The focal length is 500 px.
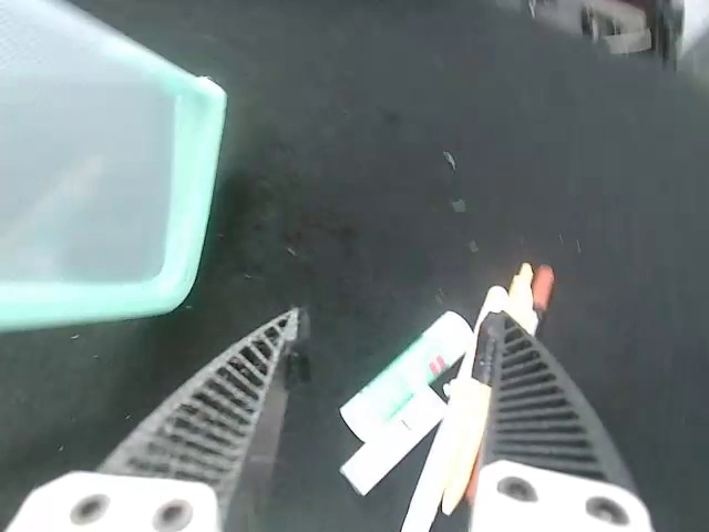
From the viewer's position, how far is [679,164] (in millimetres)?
359

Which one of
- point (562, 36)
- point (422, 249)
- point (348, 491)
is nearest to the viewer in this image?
point (348, 491)

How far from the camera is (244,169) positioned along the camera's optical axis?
0.324 meters

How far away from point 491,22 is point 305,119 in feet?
0.586

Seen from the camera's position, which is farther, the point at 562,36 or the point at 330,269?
the point at 562,36

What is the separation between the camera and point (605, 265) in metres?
0.318

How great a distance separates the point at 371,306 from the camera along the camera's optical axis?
0.293 m

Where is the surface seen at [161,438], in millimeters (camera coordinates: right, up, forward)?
(-33, -32, 89)

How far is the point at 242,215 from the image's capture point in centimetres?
31.0

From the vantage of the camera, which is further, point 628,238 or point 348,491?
point 628,238

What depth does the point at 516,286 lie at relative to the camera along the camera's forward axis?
0.997ft

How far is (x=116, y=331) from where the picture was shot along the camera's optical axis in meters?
0.274

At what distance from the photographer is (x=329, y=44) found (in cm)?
37.7

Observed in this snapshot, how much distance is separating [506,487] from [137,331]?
241 mm

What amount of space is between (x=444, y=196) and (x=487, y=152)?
50 millimetres

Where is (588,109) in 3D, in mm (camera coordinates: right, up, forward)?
(177, 112, 373)

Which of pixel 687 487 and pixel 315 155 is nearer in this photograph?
pixel 687 487

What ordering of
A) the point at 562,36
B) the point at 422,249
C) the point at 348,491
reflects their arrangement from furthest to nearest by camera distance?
1. the point at 562,36
2. the point at 422,249
3. the point at 348,491

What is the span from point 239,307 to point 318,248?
59mm

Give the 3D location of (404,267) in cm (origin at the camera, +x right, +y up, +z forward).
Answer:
(3.4, -0.5, 30.6)

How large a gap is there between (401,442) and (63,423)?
0.170 meters

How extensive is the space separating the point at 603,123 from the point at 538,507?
1.182ft

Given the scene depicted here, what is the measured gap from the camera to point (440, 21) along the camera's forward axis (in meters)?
0.397
